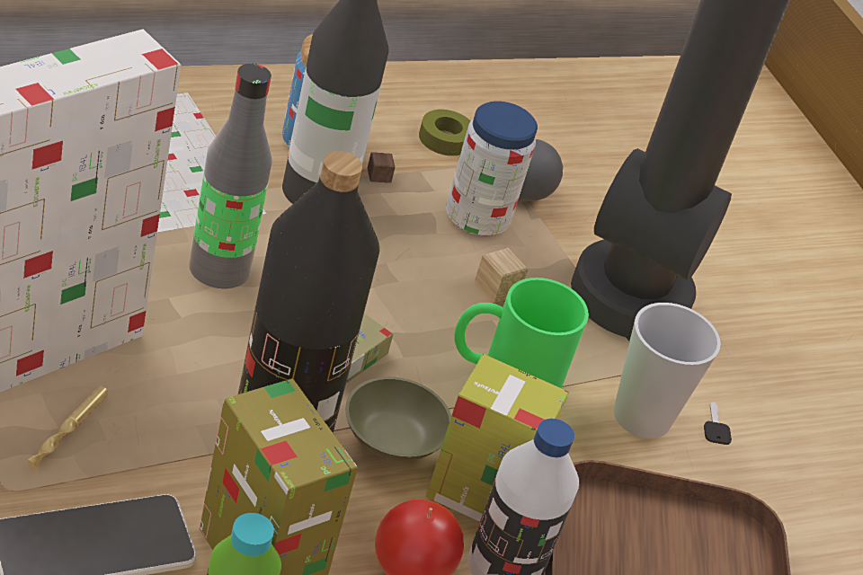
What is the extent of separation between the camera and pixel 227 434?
1.304 m

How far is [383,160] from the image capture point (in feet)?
5.859

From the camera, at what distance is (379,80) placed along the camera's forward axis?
5.412ft

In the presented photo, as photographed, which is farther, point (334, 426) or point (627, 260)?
point (627, 260)

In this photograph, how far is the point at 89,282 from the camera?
144.5cm

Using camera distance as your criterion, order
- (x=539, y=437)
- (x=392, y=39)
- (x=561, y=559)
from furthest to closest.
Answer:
(x=392, y=39)
(x=561, y=559)
(x=539, y=437)

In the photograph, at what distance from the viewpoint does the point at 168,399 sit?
1.495 metres

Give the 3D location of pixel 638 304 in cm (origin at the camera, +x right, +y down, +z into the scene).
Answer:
(20.6, 1.7, 168.0)

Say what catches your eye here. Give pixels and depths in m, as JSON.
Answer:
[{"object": "bottle", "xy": [527, 505], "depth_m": 1.340}, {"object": "block", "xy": [499, 273], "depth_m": 1.666}]

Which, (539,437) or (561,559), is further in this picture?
(561,559)

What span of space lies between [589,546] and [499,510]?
14.2cm

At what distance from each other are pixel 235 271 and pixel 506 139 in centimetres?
30.1

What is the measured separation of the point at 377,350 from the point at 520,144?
10.68 inches

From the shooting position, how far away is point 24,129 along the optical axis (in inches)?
50.34

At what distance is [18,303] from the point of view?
140.0 centimetres

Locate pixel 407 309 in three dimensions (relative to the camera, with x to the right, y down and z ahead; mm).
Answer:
(-23, 22, 1653)

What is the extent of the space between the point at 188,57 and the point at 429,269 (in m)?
0.445

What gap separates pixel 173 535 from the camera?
4.507ft
